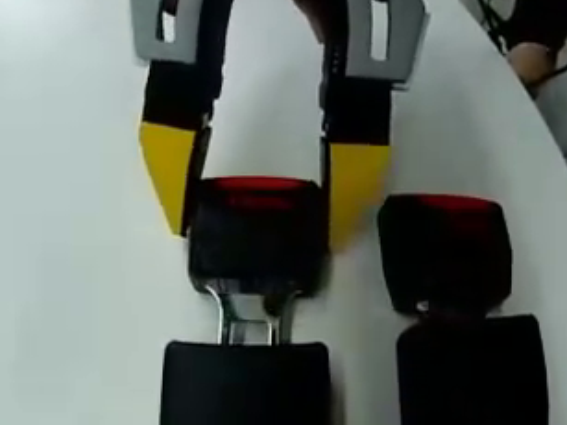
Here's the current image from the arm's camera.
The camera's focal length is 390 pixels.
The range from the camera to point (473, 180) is 0.195 meters.
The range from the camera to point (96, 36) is 0.281 meters.
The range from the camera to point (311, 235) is 0.148 meters.
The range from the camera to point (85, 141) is 0.204 meters.
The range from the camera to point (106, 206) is 0.178 meters.
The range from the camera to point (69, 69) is 0.252 meters.
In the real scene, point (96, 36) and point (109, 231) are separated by 0.210 meters, point to point.
